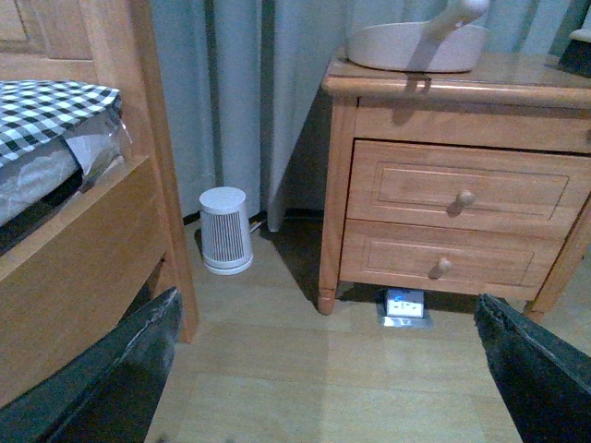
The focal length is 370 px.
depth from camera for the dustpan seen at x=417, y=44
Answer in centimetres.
52.7 cm

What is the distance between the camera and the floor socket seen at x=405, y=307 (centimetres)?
80.3 cm

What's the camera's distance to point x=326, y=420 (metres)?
0.620 m

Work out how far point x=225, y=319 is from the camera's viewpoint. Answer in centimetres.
80.0 cm

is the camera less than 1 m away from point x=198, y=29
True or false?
true

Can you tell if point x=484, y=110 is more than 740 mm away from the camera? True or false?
false

